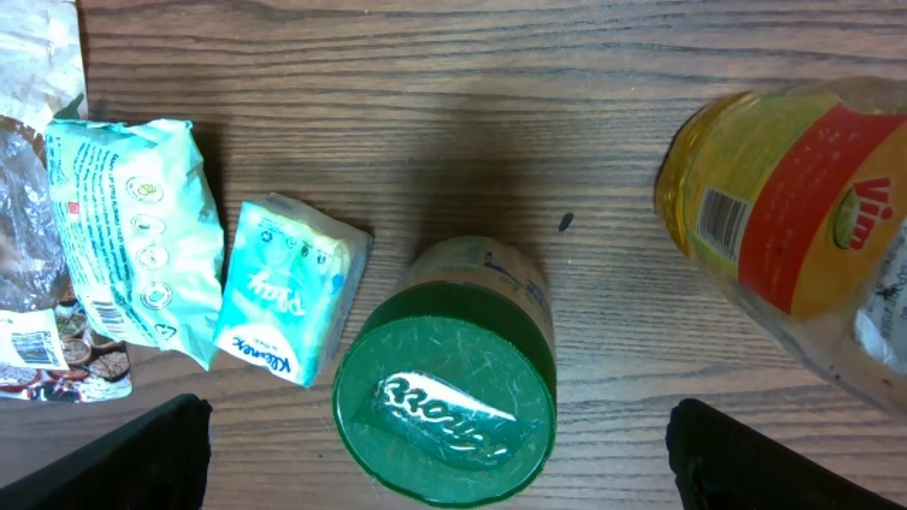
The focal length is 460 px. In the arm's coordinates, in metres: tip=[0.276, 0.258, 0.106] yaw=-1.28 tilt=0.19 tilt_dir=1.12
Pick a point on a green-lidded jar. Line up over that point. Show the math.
Green-lidded jar: at (445, 410)
Where the gripper would land: (464, 353)
Gap right in the picture: about -0.005 m
Gap up in the picture: about -0.018 m
Picture right, in the arm's axes = (cos(yaw), sin(yaw)) = (cos(-1.28), sin(-1.28)) = (0.287, -0.958)
Picture up, in the arm's axes = (-sin(yaw), cos(yaw)) = (0.958, 0.287)
Move = gap right * picture right + gap up * picture up = -0.005 * (0.287, -0.958) + (-0.018) * (0.958, 0.287) = (-0.019, 0.000) m
Goal = tip + move = (0.276, 0.258) + (-0.019, 0.000) = (0.257, 0.258) m
Length of the move = sqrt((-0.019)^2 + 0.000^2) = 0.019 m
Already lined up (within 0.02 m)? 0.019 < 0.02, so yes
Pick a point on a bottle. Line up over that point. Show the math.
Bottle: at (782, 183)
Where the gripper would land: (464, 353)
Gap right in the picture: about 0.070 m
Gap up in the picture: about 0.046 m
Picture right, in the arm's axes = (cos(yaw), sin(yaw)) = (cos(-1.28), sin(-1.28)) = (0.287, -0.958)
Picture up, in the arm's axes = (-sin(yaw), cos(yaw)) = (0.958, 0.287)
Move = gap right * picture right + gap up * picture up = 0.070 * (0.287, -0.958) + 0.046 * (0.958, 0.287) = (0.064, -0.054) m
Goal = tip + move = (0.276, 0.258) + (0.064, -0.054) = (0.340, 0.204) m
Length of the move = sqrt(0.064^2 + (-0.054)^2) = 0.084 m
Already lined up (within 0.02 m)? 0.084 >= 0.02, so no
